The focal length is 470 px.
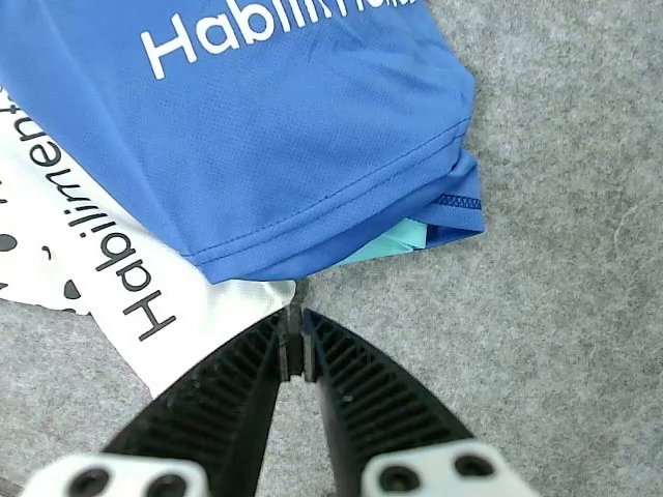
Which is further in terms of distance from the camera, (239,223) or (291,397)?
(291,397)

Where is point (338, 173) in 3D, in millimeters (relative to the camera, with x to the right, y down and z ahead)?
(8, -28, 191)

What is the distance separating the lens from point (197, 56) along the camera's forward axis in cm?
17.5

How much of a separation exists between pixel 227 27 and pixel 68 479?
15.7 cm

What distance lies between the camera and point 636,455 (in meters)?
0.28

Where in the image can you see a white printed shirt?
(156, 312)

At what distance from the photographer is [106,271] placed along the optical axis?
0.21 meters

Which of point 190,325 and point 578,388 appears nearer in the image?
point 190,325

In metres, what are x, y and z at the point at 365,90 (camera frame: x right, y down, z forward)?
(0.019, -0.063, 0.194)

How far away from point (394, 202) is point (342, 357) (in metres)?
0.11

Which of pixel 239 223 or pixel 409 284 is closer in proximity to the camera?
pixel 239 223

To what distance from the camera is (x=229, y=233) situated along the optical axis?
0.20 meters

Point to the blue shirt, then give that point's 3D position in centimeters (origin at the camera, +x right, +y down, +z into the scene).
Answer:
(281,136), at (-1.4, -4.2, 18.4)

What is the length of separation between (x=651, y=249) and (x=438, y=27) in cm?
16.8

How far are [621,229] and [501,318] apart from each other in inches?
3.15

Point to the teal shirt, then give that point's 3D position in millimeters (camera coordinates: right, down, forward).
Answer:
(399, 245), at (42, 1, 242)

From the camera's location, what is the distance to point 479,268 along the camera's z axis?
10.46 inches

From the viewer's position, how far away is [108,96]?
0.18 meters

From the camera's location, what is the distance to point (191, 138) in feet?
0.60

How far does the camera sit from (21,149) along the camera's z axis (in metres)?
0.22
